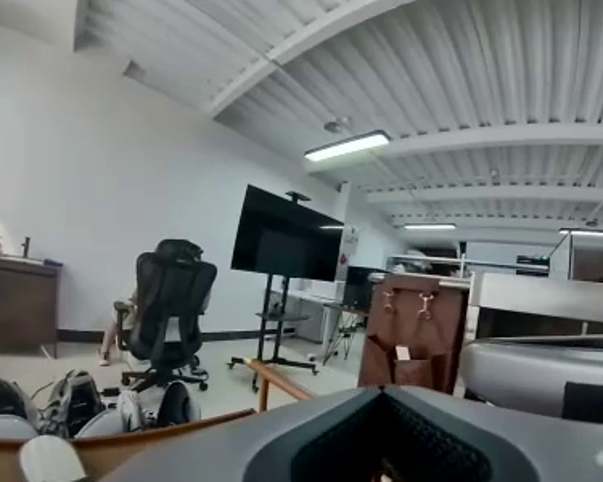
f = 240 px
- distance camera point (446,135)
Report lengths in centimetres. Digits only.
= 235
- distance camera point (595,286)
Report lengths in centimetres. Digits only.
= 23
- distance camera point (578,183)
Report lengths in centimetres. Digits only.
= 201
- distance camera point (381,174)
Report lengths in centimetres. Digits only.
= 382
